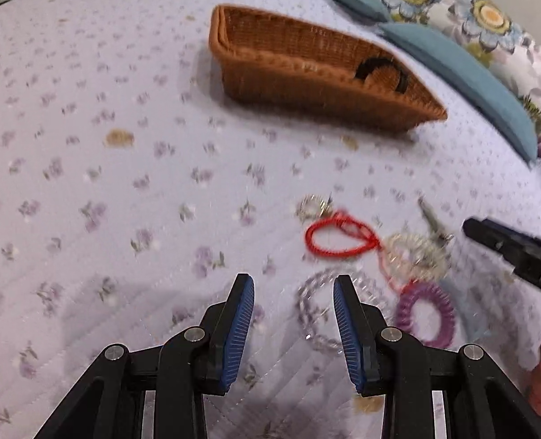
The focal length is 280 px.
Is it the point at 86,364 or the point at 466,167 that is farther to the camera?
the point at 466,167

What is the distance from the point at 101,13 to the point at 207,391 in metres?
0.522

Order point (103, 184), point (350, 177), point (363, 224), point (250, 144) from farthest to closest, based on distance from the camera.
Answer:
point (350, 177) → point (250, 144) → point (363, 224) → point (103, 184)

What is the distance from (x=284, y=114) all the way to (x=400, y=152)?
5.76 inches

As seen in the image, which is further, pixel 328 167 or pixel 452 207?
pixel 452 207

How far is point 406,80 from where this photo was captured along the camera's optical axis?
253 mm

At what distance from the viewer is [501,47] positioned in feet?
1.805

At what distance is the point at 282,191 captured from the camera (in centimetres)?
19.3

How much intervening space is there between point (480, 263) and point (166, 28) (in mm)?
496

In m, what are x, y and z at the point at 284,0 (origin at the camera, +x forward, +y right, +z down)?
(0.612, 0.025, -0.631)

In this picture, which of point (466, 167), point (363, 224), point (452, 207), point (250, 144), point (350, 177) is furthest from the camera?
point (466, 167)

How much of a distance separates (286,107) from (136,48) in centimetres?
19.9

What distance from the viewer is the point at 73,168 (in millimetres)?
145

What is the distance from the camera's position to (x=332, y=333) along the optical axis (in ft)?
0.465

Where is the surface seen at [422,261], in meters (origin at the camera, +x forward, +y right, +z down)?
(0.196, 0.122, 0.035)

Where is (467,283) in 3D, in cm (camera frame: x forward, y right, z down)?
(19.7, 17.4, 6.0)

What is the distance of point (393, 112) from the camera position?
0.266 metres

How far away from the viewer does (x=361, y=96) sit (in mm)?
235

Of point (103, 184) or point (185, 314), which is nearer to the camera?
point (185, 314)

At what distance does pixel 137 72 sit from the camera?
22.3 centimetres

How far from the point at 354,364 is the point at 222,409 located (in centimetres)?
6.9

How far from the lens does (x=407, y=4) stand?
2.303 ft

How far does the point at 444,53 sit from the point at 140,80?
0.815 metres
